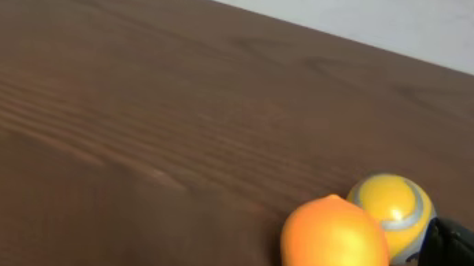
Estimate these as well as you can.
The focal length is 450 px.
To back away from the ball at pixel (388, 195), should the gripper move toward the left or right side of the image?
left
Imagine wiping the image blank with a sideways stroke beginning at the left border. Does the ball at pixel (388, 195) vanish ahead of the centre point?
no
